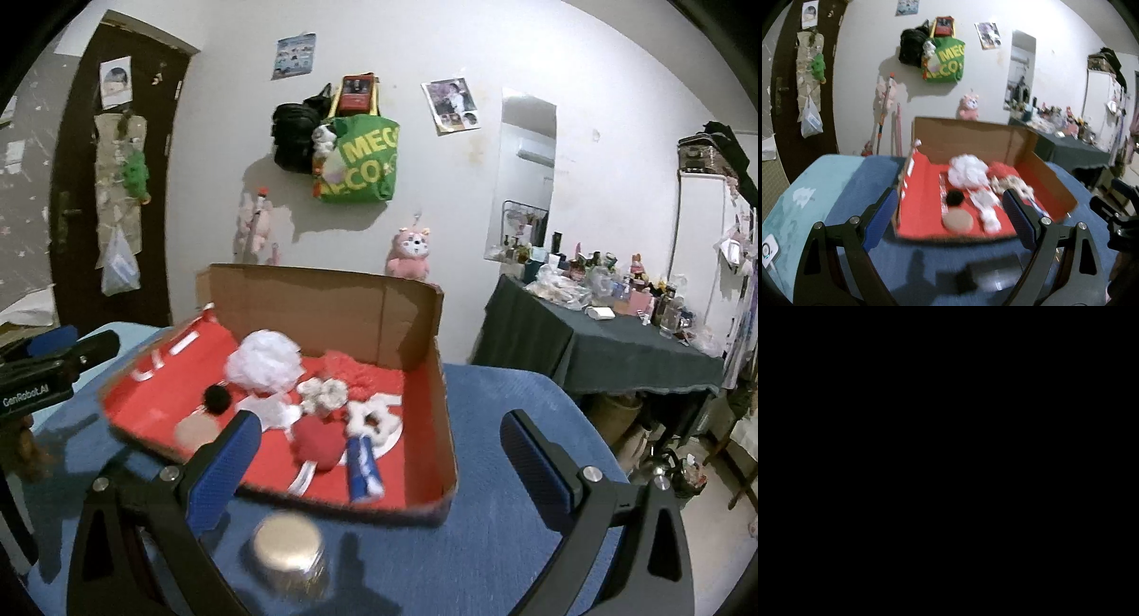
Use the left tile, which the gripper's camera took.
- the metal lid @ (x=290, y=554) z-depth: 4.4 in
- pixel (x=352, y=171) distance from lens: 39.6 in
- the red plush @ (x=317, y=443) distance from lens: 9.8 in
